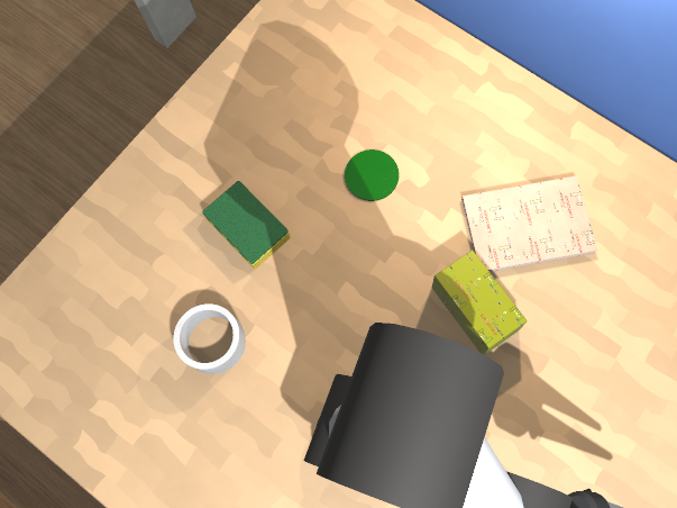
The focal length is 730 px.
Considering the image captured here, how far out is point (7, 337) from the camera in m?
1.111

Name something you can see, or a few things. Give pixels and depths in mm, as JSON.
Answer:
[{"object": "box", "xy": [477, 302], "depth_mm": 1010}, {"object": "book", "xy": [529, 224], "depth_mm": 1094}, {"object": "coaster", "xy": [372, 174], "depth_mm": 1147}]

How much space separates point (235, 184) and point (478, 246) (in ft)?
1.247

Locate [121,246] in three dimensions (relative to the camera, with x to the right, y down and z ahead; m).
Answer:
(-0.332, -0.011, 1.142)

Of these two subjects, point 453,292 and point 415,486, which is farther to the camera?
point 453,292

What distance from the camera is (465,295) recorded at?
1.015 m

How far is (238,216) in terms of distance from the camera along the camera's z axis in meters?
1.110

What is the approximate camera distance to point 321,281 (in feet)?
3.625

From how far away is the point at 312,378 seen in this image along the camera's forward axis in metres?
1.063

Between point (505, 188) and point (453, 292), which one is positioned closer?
point (453, 292)

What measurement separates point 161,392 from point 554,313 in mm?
585

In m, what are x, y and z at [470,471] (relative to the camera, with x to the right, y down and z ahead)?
(0.087, 0.143, 0.479)

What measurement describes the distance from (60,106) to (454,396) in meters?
2.066

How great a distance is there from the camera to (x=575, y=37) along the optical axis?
1073 millimetres

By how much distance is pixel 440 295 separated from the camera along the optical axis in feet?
3.492

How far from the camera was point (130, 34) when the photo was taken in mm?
2303

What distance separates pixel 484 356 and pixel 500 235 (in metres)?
0.641

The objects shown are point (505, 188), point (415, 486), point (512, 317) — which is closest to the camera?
point (415, 486)
